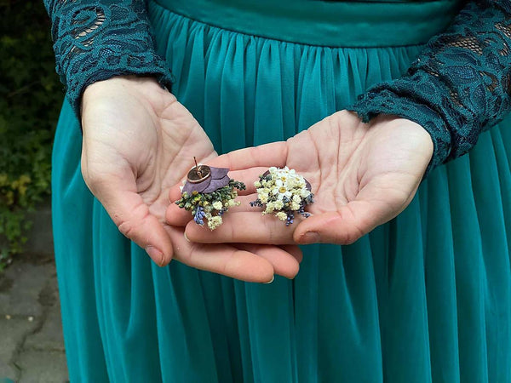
Input: i wonder if the floral earring at (209, 194) is wider than 20 mm
Output: yes
